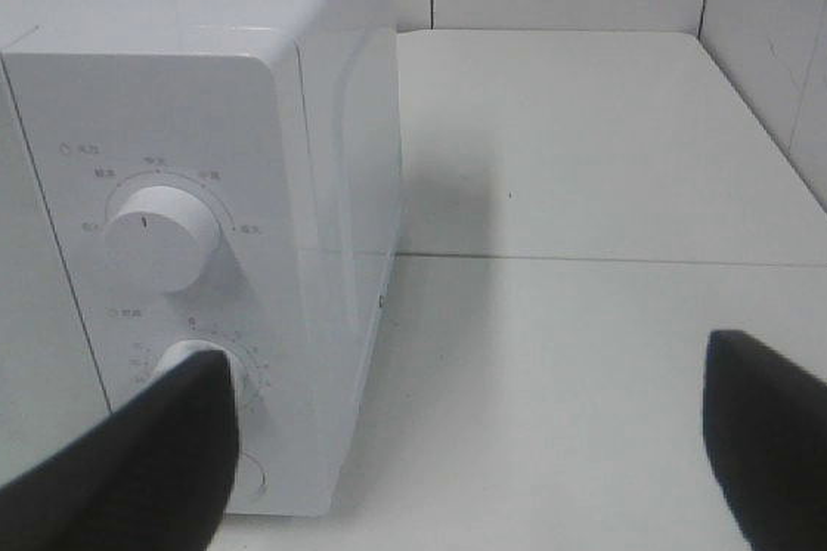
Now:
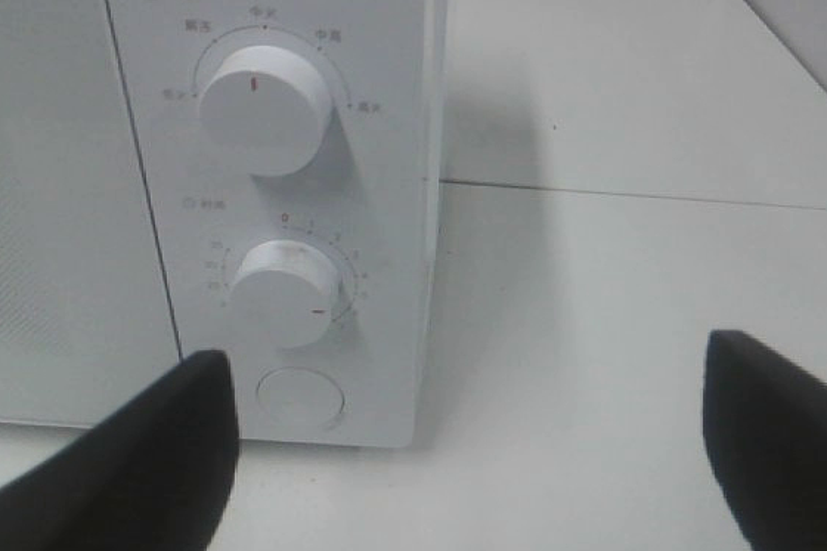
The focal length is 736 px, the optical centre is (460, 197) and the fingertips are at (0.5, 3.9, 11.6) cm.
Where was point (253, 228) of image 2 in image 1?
[166, 331]
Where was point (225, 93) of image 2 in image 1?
[122, 230]
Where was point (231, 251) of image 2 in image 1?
[150, 351]
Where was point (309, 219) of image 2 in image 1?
[212, 321]
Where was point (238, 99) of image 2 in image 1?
[133, 234]
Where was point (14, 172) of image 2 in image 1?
out of view
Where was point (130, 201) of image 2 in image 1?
[65, 312]
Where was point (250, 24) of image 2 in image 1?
[146, 170]
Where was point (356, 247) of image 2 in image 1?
[255, 343]
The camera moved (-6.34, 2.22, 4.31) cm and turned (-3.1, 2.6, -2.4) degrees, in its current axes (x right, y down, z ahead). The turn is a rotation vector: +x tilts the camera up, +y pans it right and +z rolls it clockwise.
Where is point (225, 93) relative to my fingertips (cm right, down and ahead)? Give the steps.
Same point in image 1: (122, 230)
Lens distortion: small
With the camera's turn undone = (122, 230) rotated by (3.1, -2.6, 2.4) degrees = (81, 175)
Shift in x = 81 − 225 = -144 px
Pixels from centre = 81 − 460 = -379 px
Depth = (focal length × move right − pixels from centre × move ahead) / shift = (736 × (-6.34) − (-379) × 4.31) / (-144) = (-4666.24 − (-1633.49)) / (-144) = -3032.75 / (-144) = 21.1 cm
Right of the camera = (x − centre x) × depth / focal length = (225 − 460) × 21.1 / 736 = -6.7 cm
Down from the camera = (y − centre y) × depth / focal length = (93 − 197) × 21.1 / 736 = -3.0 cm
From the fingertips = (right, down, depth) − fingertips = (-6.7, -3.0, 21.1) − (0.5, 3.9, 11.6) = (-7.2, -6.9, 9.5) cm
Between the fingers? no
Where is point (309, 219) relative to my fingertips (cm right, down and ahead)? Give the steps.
Same point in image 1: (212, 321)
Lens distortion: small
With the camera's turn undone = (212, 321) rotated by (3.1, -2.6, 2.4) degrees = (172, 271)
Shift in x = 172 − 309 = -137 px
Pixels from centre = 172 − 460 = -288 px
Depth = (focal length × move right − pixels from centre × move ahead) / shift = (736 × (-6.34) − (-288) × 4.31) / (-137) = (-4666.24 − (-1241.28)) / (-137) = -3424.96 / (-137) = 25.0 cm
Right of the camera = (x − centre x) × depth / focal length = (309 − 460) × 25.0 / 736 = -5.1 cm
Down from the camera = (y − centre y) × depth / focal length = (219 − 197) × 25.0 / 736 = 0.7 cm
From the fingertips = (right, down, depth) − fingertips = (-5.1, 0.7, 25.0) − (0.5, 3.9, 11.6) = (-5.6, -3.2, 13.4) cm
Between the fingers? no
